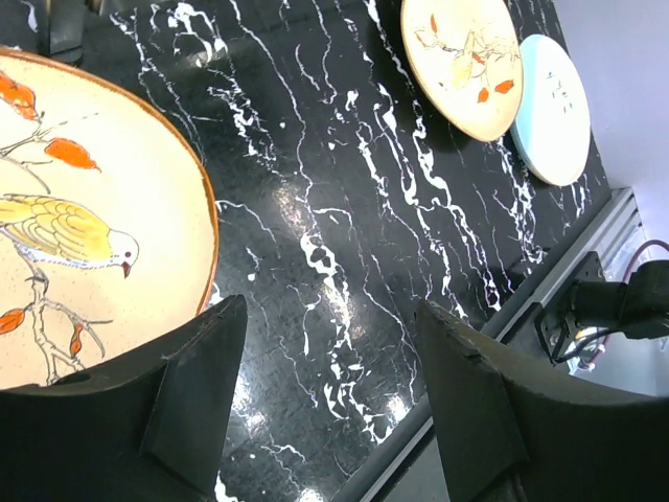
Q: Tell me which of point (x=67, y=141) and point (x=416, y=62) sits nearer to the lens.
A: point (x=67, y=141)
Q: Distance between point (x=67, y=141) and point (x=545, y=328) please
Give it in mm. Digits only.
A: 543
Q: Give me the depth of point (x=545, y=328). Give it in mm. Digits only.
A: 526
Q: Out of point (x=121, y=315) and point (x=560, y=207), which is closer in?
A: point (x=121, y=315)
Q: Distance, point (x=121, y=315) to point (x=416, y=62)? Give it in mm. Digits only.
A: 339
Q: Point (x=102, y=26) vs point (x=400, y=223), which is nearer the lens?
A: point (x=102, y=26)
